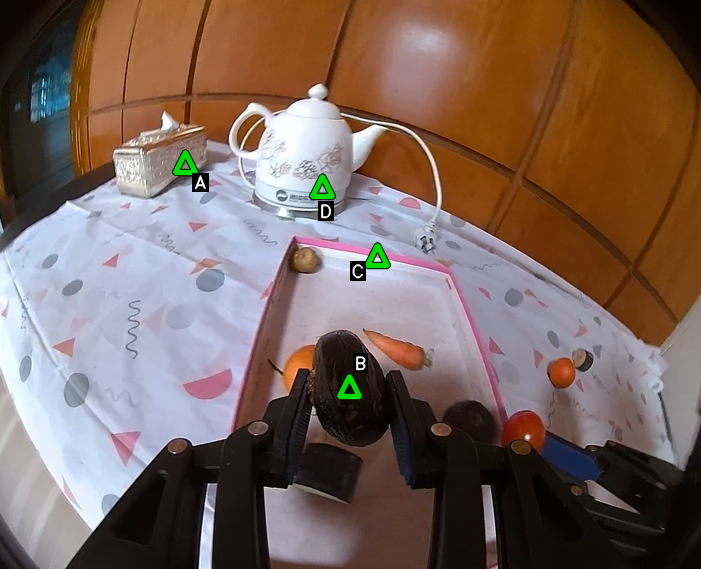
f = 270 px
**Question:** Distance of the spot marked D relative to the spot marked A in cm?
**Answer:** about 29.5 centimetres

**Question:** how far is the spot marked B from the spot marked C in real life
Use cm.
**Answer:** about 22.3 centimetres

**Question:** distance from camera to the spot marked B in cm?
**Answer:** about 8.9 centimetres

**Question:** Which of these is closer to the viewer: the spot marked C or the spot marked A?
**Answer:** the spot marked C

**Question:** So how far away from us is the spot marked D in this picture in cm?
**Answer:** about 36.5 centimetres

